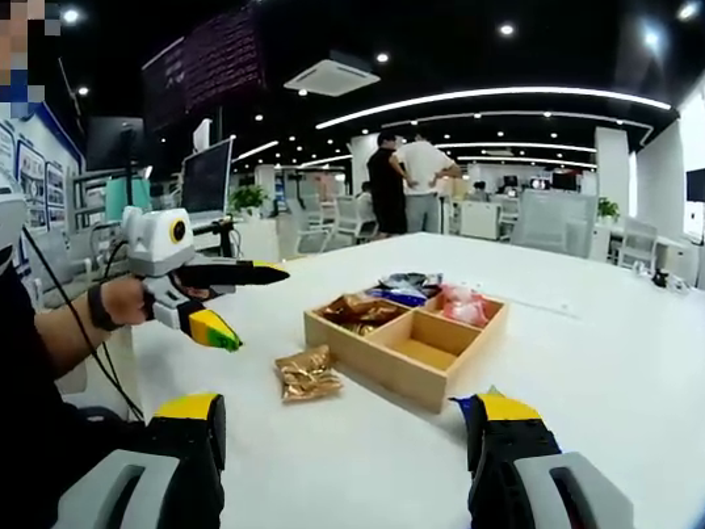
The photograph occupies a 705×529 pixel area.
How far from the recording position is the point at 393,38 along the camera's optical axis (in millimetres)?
2362

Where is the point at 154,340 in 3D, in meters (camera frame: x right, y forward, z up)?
(-0.319, 0.350, -0.121)

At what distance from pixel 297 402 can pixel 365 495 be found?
12.6cm

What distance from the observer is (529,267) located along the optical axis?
0.684m

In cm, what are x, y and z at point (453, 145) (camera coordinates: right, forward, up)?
(220.0, 534.6, 260.9)

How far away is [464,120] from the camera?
4863mm

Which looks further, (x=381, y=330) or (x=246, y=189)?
(x=246, y=189)

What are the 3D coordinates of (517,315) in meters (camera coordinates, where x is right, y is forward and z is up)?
(0.284, 0.408, -0.086)

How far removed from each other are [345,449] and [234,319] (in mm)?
320

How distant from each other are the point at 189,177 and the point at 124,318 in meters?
0.798

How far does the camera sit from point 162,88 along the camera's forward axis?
0.682m

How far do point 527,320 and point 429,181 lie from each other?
272.3cm

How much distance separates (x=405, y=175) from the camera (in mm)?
2838

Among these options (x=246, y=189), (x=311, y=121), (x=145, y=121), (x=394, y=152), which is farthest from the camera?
(x=311, y=121)

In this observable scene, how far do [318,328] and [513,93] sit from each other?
5.044 m

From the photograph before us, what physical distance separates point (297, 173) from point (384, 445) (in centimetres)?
571.0

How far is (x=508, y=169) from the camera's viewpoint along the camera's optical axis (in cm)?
515.9

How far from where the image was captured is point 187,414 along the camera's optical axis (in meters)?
0.074

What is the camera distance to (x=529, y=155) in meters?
5.049

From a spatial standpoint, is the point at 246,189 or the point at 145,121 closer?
the point at 145,121

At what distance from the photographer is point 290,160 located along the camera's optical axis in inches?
213.28

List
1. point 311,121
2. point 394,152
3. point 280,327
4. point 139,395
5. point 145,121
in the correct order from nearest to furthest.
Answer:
1. point 139,395
2. point 280,327
3. point 145,121
4. point 394,152
5. point 311,121
